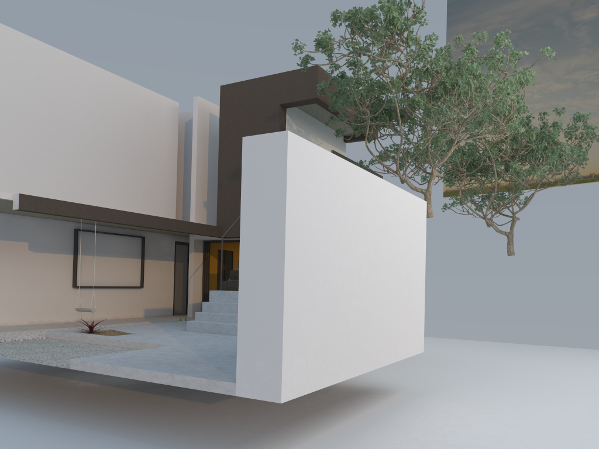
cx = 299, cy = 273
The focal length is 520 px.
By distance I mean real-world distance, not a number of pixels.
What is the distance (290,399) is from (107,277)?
8.77 meters

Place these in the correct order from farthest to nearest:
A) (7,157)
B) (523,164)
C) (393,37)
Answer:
1. (523,164)
2. (7,157)
3. (393,37)

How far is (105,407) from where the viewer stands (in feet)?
21.9

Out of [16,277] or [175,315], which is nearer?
[16,277]

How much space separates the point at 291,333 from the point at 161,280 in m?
9.71

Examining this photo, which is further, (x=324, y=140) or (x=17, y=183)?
(x=324, y=140)

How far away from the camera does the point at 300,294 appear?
470 cm

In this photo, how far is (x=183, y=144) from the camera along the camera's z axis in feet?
48.7

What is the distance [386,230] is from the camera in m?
6.58

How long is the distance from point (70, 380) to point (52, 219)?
13.4 feet

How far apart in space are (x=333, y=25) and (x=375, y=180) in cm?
419

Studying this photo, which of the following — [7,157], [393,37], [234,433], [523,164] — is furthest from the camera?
[523,164]

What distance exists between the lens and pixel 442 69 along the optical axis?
8.59 metres

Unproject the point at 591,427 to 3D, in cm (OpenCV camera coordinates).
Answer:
(355, 188, 629)

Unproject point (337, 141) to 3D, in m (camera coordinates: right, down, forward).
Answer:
(1.08, -3.73, 14.56)

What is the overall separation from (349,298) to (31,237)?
775 centimetres

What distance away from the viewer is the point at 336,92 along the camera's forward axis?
32.8ft

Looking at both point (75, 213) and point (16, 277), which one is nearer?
point (75, 213)

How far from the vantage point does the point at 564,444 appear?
558cm

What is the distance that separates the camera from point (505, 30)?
20826 mm

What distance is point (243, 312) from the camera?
4662 mm

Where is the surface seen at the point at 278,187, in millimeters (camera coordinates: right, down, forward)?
(-186, -745, 4509)

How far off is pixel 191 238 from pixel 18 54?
5488 millimetres
